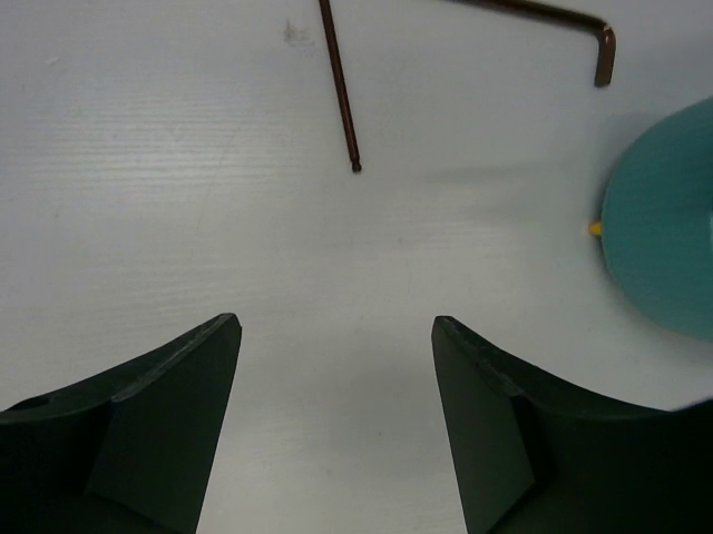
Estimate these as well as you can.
* **remaining stroke from fingertips to the thin brown rod at x=585, y=25:** 22cm
* **fingertips to the thin dark hex key at x=348, y=117:** 15cm
* **the thin brown rod at x=585, y=25 side-to-side offset relative to the gripper:** 15cm to the right
